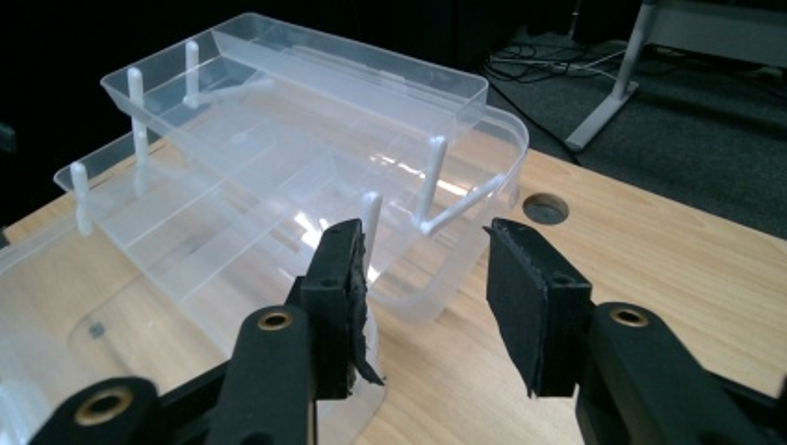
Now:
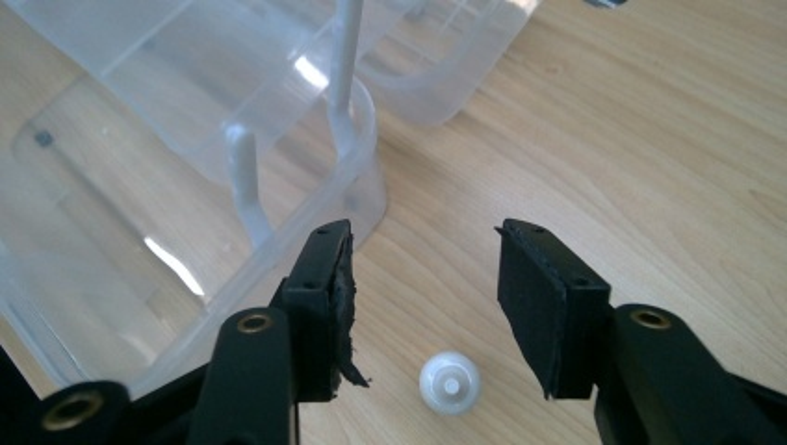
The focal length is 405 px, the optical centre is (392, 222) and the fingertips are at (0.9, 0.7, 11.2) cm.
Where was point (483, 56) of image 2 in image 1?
[463, 265]
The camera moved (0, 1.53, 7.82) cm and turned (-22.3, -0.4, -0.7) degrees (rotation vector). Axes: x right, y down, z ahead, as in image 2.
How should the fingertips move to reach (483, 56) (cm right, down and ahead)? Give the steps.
In image 1: (463, 265)
Lens distortion: small
Without the rotation = (463, 265) rotated by (22.3, 0.4, 0.7) degrees = (469, 105)
Disparity in y = 105 - 56 = 49 px
Pixels from centre = 105 - 222 = -117 px
Depth = (focal length * move down - pixels from centre * move ahead) / disparity = (405 * 1.53 - (-117) * 7.82) / 49 = (619.65 - (-914.94)) / 49 = 1534.59 / 49 = 31.3 cm
Right of the camera = (x - centre x) * depth / focal length = (483 - 392) * 31.3 / 405 = 7.0 cm
Down from the camera = (y - centre y) * depth / focal length = (56 - 222) * 31.3 / 405 = -12.8 cm
From the fingertips = (right, down, depth) - fingertips = (7.0, -12.8, 31.3) - (0.9, 0.7, 11.2) = (6.1, -13.5, 20.1) cm
Between the fingers? no
